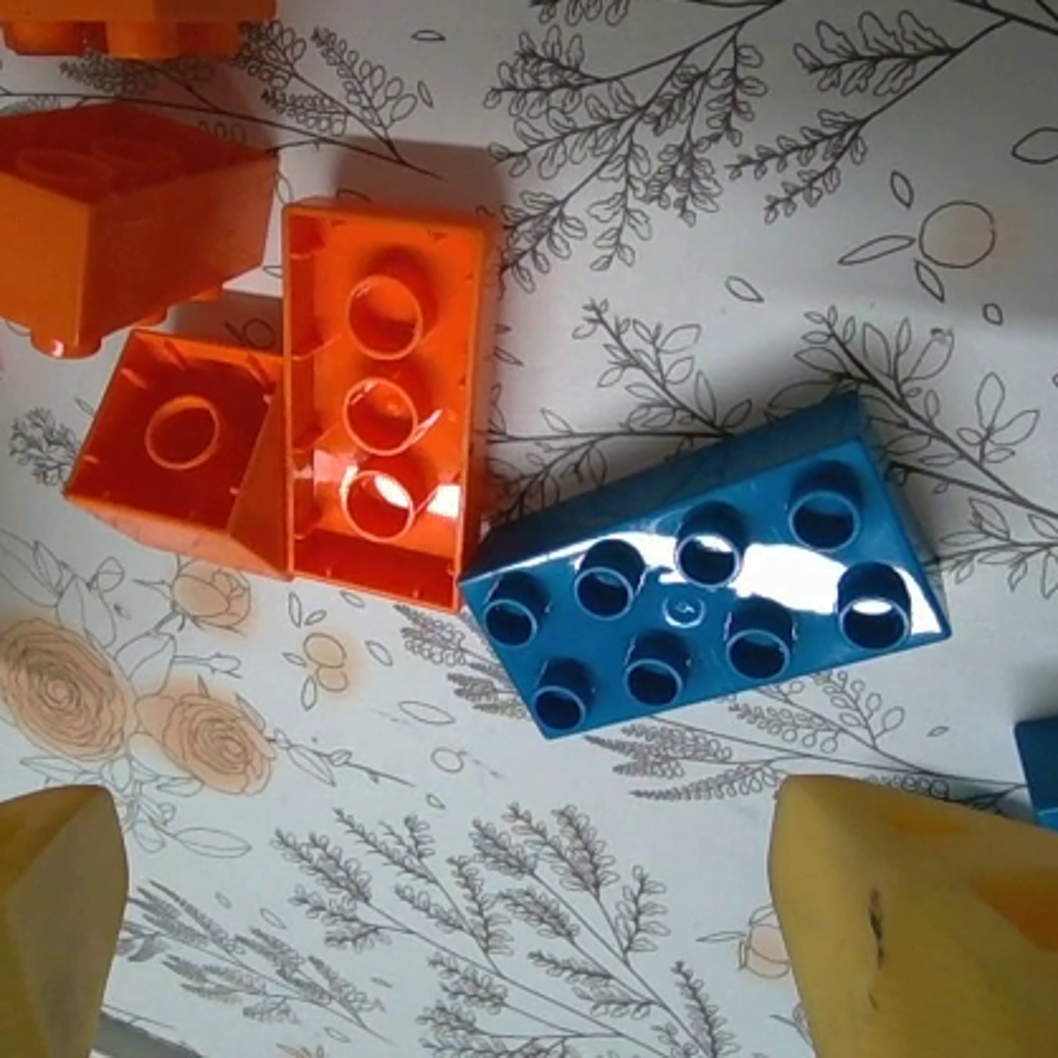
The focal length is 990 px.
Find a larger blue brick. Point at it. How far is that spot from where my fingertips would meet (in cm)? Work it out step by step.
Where the fingertips would meet: pixel (447, 826), depth: about 9.3 cm
Larger blue brick: pixel (750, 563), depth: about 13.6 cm
Ahead = object depth - fingertip depth = 13.6 - 9.3 = 4.3 cm
Right of the fingertips: about 4.2 cm
Down from the fingertips: about -2.0 cm
Straight-line distance = sqrt(ahead^2 + right^2 + down^2) = sqrt(4.3^2 + 4.2^2 + (-2.0)^2) = 6.3 cm
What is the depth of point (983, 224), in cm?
12.7
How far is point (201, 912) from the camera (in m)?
0.241
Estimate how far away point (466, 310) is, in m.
0.148
